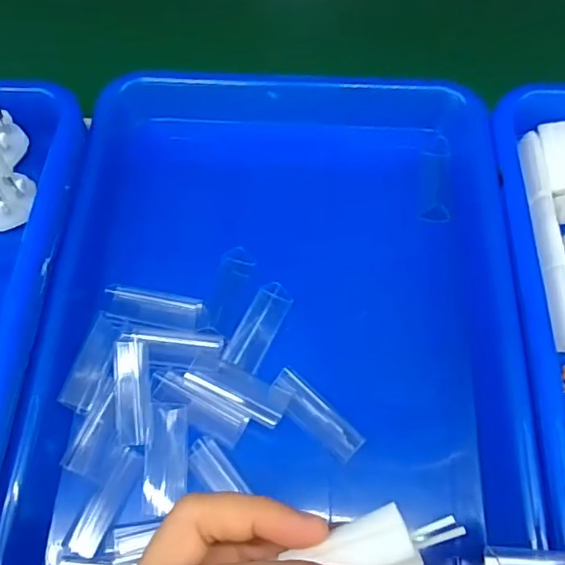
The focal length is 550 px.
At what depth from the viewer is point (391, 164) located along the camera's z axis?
1.217 ft

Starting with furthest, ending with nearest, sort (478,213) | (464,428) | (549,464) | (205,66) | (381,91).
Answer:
(205,66) → (381,91) → (478,213) → (464,428) → (549,464)

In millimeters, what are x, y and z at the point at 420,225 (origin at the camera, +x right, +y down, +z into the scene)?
(84, -34, 354)

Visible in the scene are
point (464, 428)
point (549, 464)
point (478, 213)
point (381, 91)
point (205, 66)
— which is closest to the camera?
point (549, 464)

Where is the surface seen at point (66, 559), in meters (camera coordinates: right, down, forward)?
(-0.099, 0.127, 0.240)

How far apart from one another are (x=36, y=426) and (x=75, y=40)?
470mm

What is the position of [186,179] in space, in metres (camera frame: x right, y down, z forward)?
(-0.064, -0.067, 0.365)

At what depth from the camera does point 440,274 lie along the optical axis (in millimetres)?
340

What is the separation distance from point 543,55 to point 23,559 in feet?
4.357

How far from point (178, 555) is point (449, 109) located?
307mm

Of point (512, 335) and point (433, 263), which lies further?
point (433, 263)

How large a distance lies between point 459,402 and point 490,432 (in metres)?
0.021

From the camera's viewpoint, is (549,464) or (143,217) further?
(143,217)

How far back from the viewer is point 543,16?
3.928 feet

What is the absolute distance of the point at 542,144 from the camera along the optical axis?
0.356m

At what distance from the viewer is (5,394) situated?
0.255 m

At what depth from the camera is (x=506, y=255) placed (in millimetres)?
313

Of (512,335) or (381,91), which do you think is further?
(381,91)

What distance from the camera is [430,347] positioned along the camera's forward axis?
318 millimetres

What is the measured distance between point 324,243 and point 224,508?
0.208 metres

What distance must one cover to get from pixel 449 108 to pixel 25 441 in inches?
12.41

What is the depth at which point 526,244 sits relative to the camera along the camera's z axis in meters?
0.316

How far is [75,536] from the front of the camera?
0.255 metres
